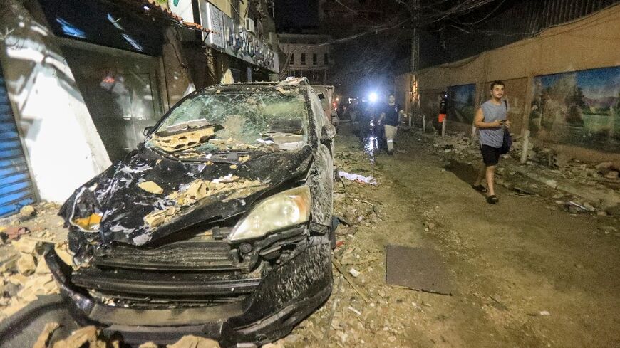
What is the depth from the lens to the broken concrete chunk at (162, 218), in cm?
188.3
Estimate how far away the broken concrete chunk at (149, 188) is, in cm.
218.4
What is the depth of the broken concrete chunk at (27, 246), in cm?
282.8
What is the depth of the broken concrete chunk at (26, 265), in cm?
250.2
